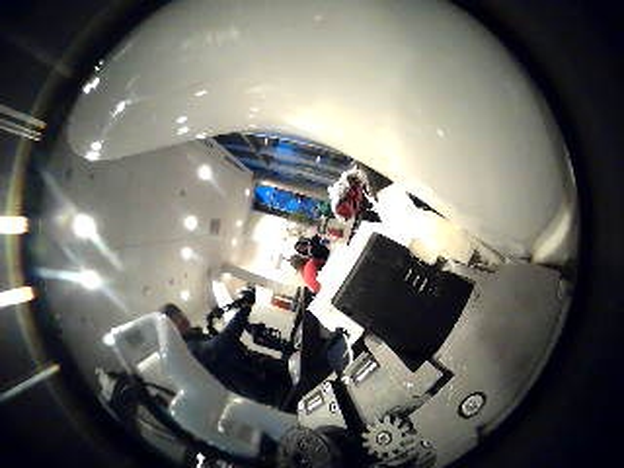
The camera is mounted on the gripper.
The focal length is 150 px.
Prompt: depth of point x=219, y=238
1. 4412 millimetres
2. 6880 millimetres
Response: 1

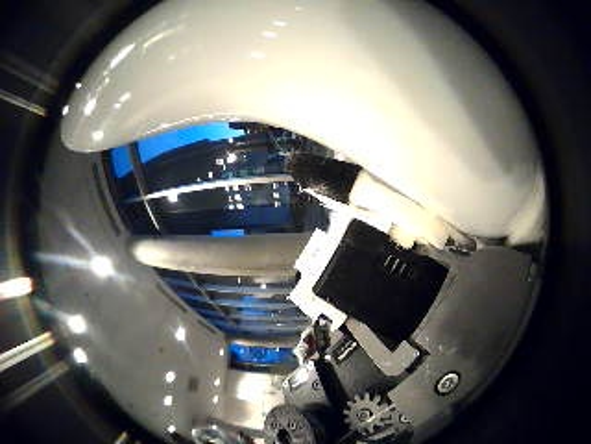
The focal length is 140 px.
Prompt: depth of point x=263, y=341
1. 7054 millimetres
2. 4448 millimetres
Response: 2

